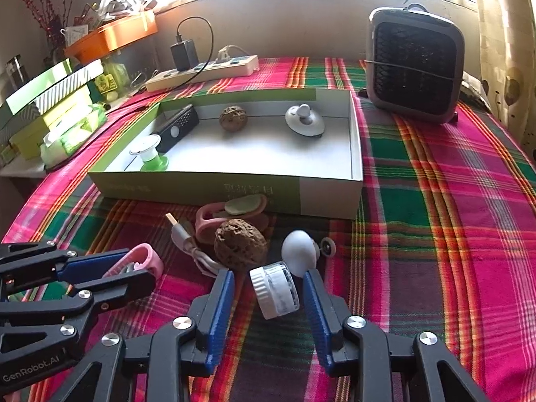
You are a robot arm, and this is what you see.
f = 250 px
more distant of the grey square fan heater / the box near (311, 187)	grey square fan heater
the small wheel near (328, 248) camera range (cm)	15
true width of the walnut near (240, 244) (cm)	3
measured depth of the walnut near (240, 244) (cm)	13
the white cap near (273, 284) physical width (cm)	2
